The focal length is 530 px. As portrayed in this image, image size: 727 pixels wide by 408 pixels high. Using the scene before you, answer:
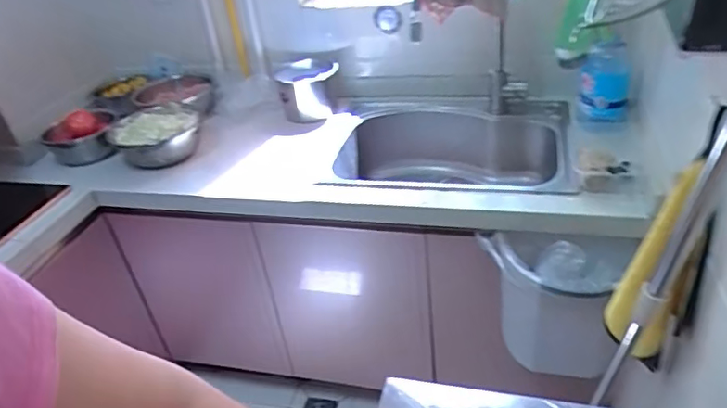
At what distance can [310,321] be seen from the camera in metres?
1.567

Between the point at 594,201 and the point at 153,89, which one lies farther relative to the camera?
the point at 153,89

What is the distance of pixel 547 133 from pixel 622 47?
0.264 m

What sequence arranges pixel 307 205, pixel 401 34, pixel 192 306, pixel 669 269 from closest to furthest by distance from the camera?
pixel 669 269 < pixel 307 205 < pixel 401 34 < pixel 192 306

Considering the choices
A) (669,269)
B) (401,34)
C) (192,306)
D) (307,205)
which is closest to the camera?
(669,269)

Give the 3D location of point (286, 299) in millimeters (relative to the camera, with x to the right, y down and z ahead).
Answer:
(-227, 281, 1557)

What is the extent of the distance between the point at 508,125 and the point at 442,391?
847mm

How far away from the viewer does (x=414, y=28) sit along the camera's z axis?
48.33 inches

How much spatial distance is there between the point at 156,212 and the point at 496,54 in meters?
0.901

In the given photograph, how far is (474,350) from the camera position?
1458 millimetres

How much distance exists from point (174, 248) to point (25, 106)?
54.3cm

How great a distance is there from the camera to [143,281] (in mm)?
1481

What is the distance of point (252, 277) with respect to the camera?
1.481 metres

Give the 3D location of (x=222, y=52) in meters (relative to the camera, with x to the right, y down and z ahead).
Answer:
(-0.414, -0.444, 1.556)

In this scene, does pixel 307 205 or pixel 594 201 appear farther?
pixel 307 205

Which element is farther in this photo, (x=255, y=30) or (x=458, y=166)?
(x=255, y=30)

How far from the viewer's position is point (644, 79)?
108.9cm

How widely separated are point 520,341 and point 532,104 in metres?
0.579

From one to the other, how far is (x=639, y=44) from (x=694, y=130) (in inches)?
8.50

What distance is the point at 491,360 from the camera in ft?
4.745

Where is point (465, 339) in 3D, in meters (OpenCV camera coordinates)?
(0.280, 0.374, 1.463)

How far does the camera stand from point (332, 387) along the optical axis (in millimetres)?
1568

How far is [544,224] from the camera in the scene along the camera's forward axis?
3.340ft
